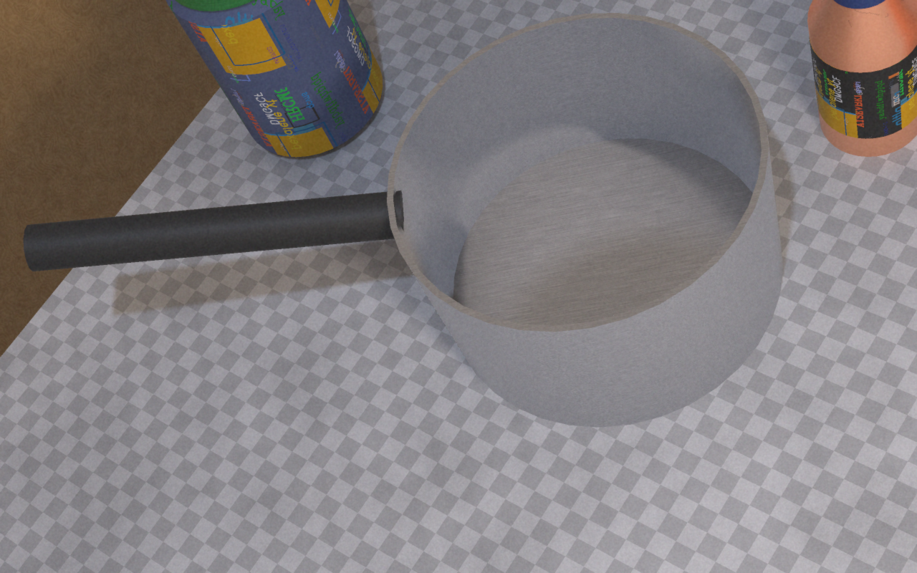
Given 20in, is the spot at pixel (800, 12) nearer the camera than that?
no
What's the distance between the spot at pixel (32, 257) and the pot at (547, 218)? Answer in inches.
9.9in
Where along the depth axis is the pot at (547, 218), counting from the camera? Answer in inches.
30.2in
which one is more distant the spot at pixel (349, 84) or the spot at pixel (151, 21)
the spot at pixel (151, 21)
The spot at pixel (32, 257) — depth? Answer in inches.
27.2in
